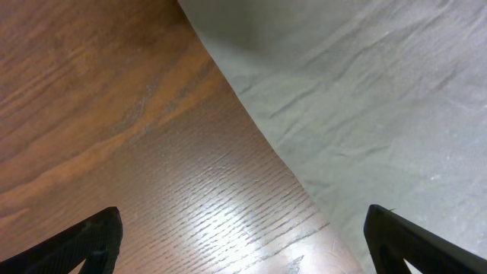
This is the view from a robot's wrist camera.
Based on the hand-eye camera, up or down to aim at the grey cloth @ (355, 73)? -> To face the grey cloth @ (355, 73) head-on, the arm should shift in its camera frame up.
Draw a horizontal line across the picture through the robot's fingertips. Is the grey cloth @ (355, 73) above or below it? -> The grey cloth @ (355, 73) appears above the robot's fingertips in the picture.
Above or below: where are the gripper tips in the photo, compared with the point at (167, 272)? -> The gripper tips appear above the point at (167, 272) in the photo.
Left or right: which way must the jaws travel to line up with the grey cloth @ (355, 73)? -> Measured against the claw, the grey cloth @ (355, 73) lies right.
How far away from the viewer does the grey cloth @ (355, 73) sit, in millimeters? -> From the viewpoint of this photo, the grey cloth @ (355, 73) is 191 millimeters away.
